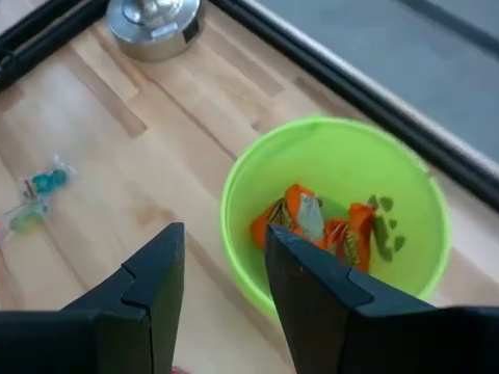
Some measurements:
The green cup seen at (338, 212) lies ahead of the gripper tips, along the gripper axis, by 19 centimetres.
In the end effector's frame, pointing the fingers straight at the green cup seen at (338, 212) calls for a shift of 12 centimetres to the right and 8 centimetres down.
